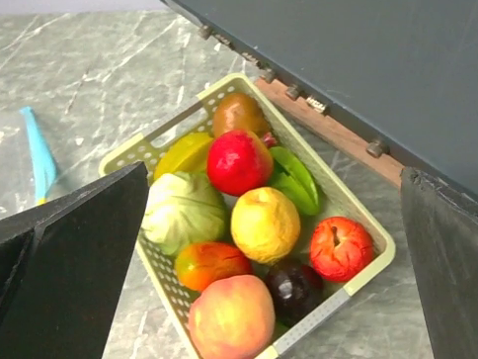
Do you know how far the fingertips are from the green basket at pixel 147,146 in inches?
roughly 16.4 in
